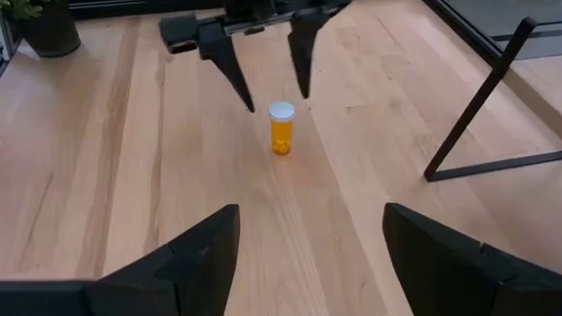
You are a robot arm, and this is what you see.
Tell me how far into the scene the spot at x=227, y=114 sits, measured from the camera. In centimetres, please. 40.6 cm
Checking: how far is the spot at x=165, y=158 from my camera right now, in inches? 14.1 in
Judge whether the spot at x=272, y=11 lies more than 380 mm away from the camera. no
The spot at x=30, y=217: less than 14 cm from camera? no
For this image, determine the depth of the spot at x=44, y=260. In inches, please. 11.0 in
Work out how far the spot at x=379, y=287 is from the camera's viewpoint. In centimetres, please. 27.2 cm
